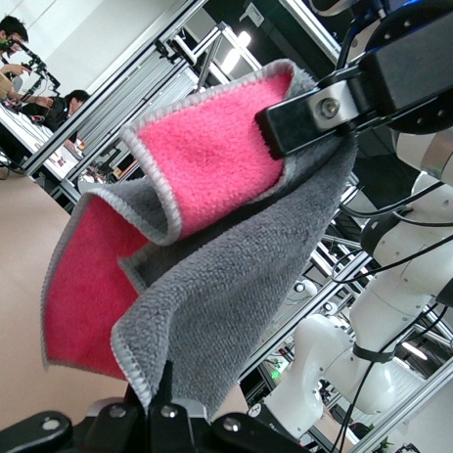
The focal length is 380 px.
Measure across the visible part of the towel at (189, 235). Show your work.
Real span: about 16.5 cm
Opposite edges: (107, 374), (293, 63)
Apparent span = sqrt((293 - 107)^2 + (374 - 63)^2) = 362 px
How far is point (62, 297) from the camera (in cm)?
17.3
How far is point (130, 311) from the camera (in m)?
0.136
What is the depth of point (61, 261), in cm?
17.4
